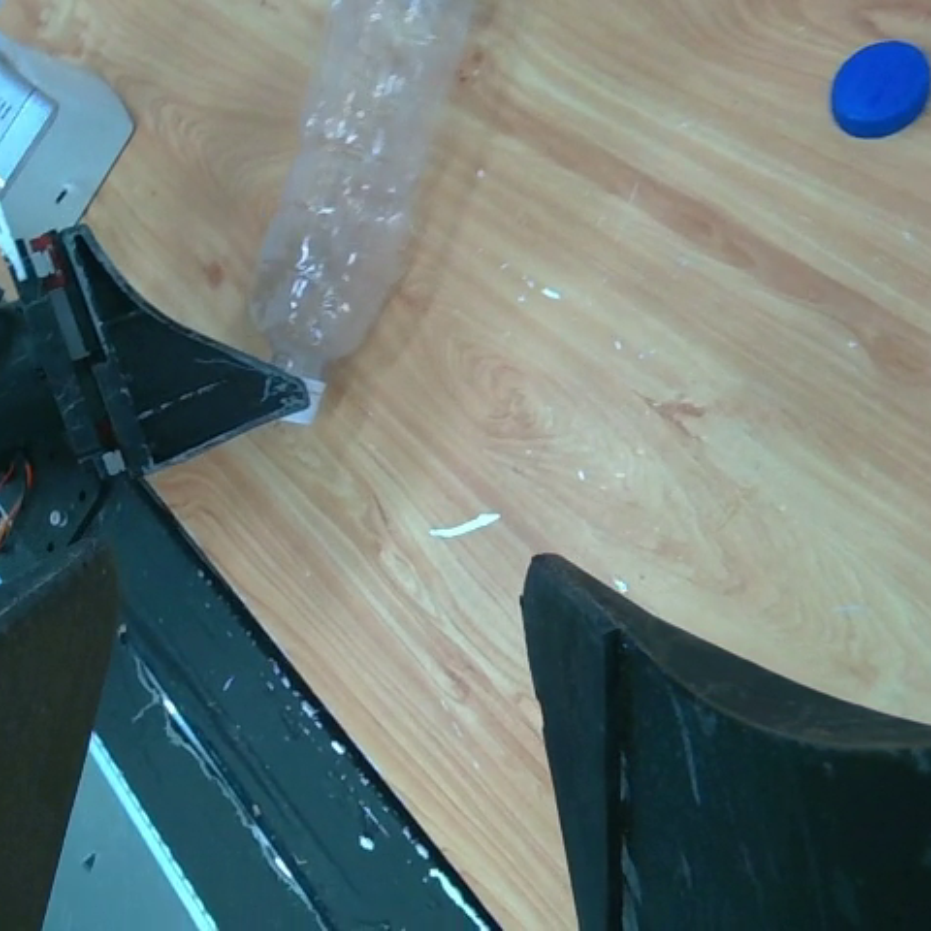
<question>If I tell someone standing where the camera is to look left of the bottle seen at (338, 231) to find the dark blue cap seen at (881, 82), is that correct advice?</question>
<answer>No</answer>
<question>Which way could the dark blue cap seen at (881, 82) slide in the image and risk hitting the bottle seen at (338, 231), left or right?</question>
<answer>Left</answer>
